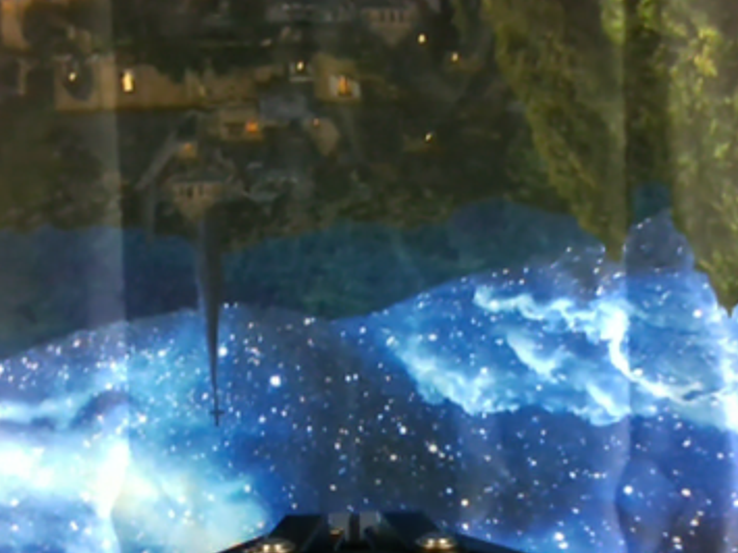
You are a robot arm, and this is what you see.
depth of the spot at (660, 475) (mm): 385
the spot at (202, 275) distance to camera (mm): 375
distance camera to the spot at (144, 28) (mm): 368
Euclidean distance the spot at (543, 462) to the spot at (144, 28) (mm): 236
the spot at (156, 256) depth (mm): 374
